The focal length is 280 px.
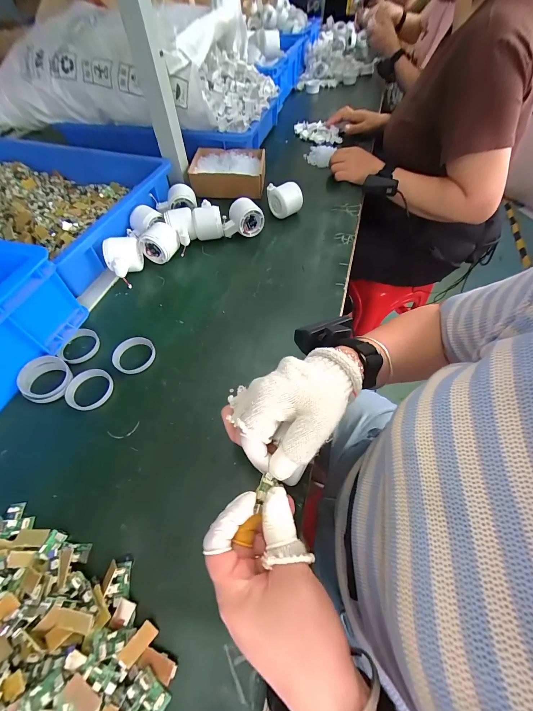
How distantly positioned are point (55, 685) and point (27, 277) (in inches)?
16.46

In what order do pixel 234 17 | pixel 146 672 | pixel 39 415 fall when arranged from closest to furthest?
pixel 146 672
pixel 39 415
pixel 234 17

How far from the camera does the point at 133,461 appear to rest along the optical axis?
33.7 cm

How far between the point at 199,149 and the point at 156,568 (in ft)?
2.773

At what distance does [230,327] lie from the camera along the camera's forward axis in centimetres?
44.6

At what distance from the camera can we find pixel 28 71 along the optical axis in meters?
0.714

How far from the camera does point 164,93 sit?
1.822ft

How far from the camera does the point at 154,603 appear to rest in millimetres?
260

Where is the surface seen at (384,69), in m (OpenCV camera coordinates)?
(0.527, -1.273, 1.238)

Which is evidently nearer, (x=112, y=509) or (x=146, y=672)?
(x=146, y=672)

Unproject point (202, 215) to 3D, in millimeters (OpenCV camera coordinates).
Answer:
(-125, -275, 546)

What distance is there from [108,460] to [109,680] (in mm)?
188

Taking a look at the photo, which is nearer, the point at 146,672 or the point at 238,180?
the point at 146,672

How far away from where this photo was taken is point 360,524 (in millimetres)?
313

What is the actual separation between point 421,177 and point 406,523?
689mm

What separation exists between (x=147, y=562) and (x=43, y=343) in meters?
0.327

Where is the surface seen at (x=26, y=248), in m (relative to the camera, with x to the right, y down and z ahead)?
(-0.324, -0.144, 0.374)

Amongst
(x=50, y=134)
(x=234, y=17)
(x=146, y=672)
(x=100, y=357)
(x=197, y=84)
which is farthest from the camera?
(x=50, y=134)

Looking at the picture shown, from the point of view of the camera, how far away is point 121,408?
1.228 ft

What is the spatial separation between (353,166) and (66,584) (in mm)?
882

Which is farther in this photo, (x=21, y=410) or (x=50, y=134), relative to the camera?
(x=50, y=134)

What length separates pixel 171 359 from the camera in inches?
16.43

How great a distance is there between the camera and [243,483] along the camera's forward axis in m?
0.315
